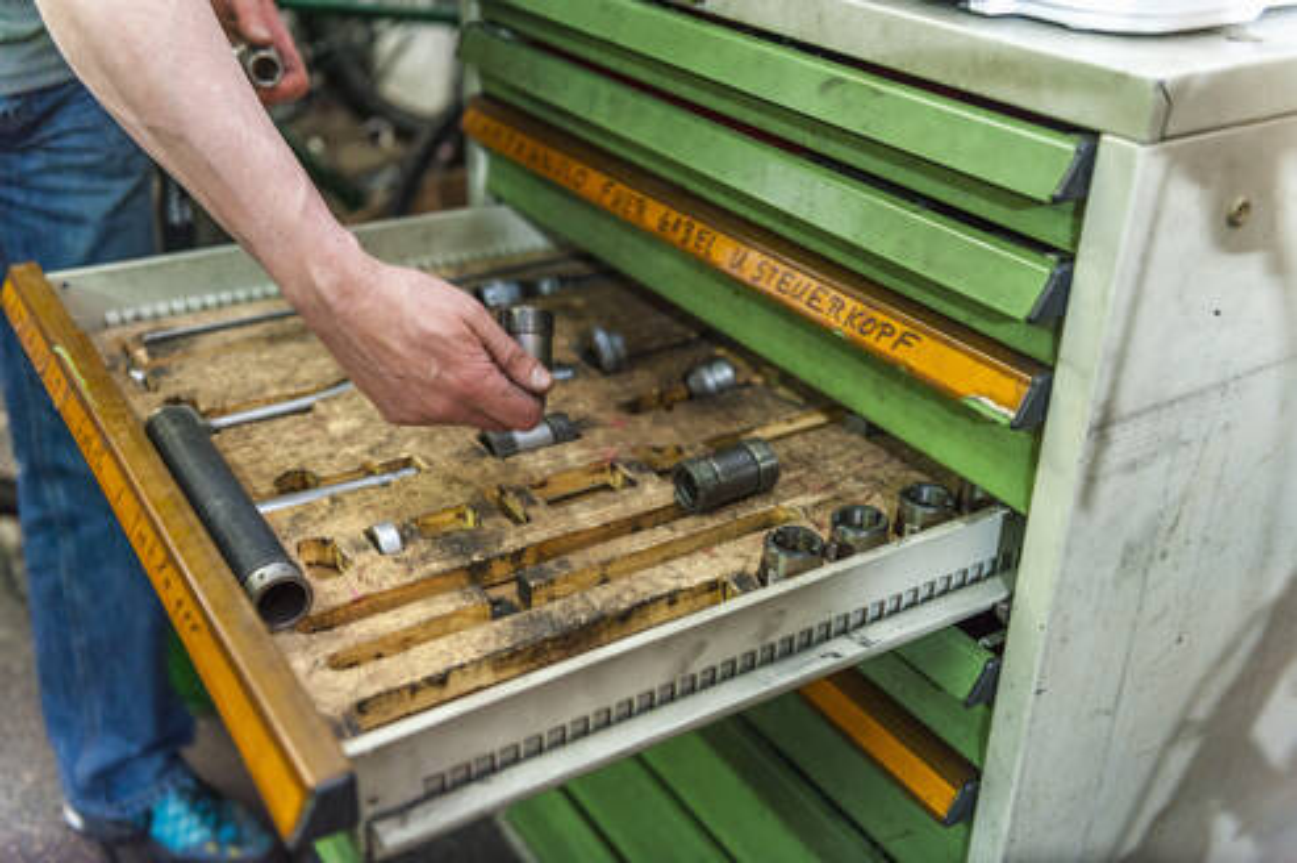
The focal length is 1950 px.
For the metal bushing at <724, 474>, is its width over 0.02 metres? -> Yes.
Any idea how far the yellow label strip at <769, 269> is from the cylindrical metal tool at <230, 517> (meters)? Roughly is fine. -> 0.4
